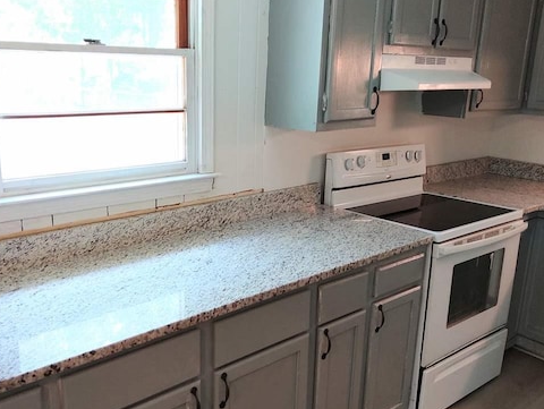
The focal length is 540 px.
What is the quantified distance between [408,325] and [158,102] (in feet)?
4.59

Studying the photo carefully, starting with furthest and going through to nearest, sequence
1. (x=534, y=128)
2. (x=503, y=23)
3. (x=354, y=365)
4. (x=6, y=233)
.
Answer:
(x=534, y=128) → (x=503, y=23) → (x=354, y=365) → (x=6, y=233)

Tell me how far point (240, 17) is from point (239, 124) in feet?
1.42

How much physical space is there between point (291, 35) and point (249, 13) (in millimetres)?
199

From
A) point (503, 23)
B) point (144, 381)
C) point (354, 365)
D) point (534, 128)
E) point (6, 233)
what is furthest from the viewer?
point (534, 128)

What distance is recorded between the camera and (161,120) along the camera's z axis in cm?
212

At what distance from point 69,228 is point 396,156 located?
5.72 feet

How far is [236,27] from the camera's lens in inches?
87.8

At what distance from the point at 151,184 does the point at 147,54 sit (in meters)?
0.48

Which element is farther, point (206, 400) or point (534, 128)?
point (534, 128)

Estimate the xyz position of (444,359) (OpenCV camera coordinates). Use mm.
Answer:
(794, 717, 2551)

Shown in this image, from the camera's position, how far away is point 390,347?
90.4 inches

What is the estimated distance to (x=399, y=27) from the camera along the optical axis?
2.40 metres

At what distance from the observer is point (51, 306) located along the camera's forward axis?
4.97ft

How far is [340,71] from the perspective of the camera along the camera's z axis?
2.25 metres

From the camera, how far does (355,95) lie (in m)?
2.34

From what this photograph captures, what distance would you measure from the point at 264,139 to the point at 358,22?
0.63 m

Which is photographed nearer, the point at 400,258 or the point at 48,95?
the point at 48,95

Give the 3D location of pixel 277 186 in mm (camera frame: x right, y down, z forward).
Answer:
(22, -84, 2550)

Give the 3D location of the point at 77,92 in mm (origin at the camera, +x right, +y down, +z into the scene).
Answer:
(-681, -393, 1871)

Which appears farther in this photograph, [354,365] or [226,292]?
[354,365]

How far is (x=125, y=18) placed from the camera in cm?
194

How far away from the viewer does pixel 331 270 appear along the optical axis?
6.17 ft
